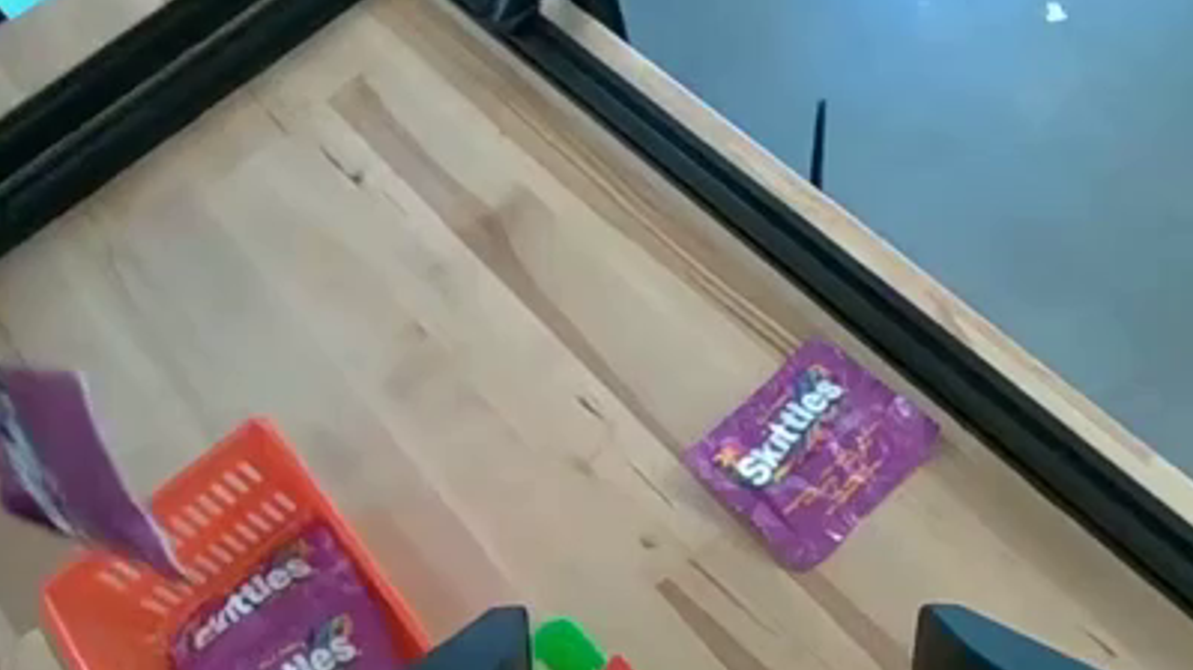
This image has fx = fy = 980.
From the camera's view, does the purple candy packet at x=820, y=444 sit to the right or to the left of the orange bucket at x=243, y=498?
right
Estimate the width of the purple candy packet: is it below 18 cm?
yes
